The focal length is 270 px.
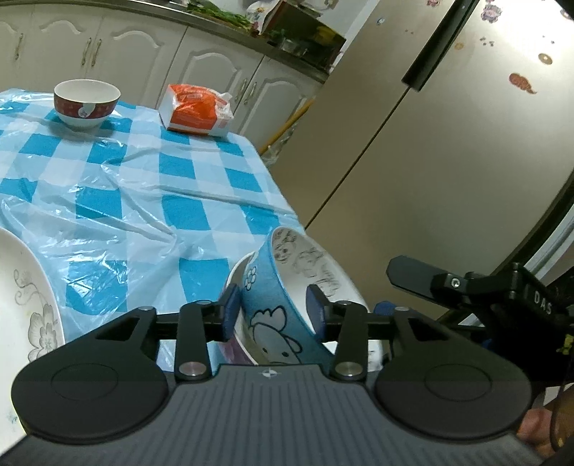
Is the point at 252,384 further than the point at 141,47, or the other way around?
the point at 141,47

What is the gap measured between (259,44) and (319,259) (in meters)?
1.090

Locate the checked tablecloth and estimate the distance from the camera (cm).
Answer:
[143, 179], 24.2 cm

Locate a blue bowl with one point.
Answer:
(266,298)

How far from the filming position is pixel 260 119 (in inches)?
47.66

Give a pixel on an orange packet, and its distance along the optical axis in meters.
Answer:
(195,110), 0.355 meters

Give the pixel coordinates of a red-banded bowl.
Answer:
[86,102]

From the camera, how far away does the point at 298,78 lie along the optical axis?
1.117 meters

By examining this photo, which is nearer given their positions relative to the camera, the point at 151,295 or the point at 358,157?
the point at 151,295

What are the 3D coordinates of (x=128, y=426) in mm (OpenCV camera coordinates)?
(-31, 42, 39)

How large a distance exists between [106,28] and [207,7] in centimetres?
49.3

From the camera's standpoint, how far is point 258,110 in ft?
3.833

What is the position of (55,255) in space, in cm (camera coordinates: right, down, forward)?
(-14.5, 1.8, 13.4)

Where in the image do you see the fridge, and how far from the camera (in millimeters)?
[448,161], 510 millimeters

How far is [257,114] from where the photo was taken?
3.888 ft

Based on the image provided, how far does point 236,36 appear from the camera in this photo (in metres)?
0.868

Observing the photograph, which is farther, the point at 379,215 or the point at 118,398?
the point at 379,215

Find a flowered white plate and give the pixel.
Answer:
(24, 305)

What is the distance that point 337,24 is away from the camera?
1.335 m

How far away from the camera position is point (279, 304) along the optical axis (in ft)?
0.360

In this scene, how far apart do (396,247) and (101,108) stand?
65.5cm

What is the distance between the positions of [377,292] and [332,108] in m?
0.606

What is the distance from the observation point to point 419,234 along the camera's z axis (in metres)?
0.569
